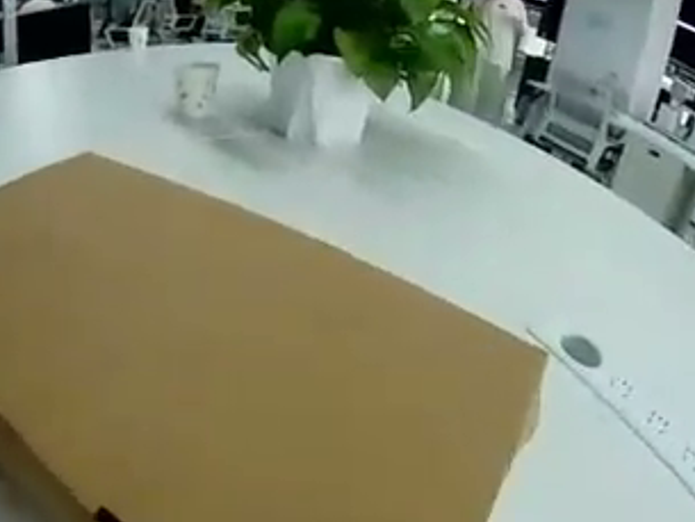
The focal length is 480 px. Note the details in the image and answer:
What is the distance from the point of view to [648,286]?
20.19 inches

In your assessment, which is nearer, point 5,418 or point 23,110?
point 5,418

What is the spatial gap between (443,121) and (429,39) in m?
0.43

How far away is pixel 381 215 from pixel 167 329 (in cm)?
35.5

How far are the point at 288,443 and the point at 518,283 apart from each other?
35.3cm

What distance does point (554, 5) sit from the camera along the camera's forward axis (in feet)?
15.41

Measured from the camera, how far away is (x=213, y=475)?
0.11m

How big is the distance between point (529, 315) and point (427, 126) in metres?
0.58

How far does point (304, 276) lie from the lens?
0.19m

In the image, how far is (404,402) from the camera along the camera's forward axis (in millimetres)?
143

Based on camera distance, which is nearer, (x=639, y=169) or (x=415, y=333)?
(x=415, y=333)

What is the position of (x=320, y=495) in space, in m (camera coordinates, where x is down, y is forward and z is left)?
(0.058, 0.109, 0.006)

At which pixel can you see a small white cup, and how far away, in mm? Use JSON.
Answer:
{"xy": [197, 87], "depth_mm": 671}

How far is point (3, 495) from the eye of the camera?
16.0 centimetres

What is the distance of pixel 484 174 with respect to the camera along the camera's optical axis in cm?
69.6

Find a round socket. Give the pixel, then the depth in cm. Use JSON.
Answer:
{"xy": [577, 352], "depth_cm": 35.5}

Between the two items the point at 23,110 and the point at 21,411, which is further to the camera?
the point at 23,110

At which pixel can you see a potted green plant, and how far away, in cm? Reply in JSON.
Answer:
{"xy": [342, 1], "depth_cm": 52.7}

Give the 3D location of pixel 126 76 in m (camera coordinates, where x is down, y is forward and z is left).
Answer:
(-0.448, 0.972, 0.482)

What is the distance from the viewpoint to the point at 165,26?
5.14 metres
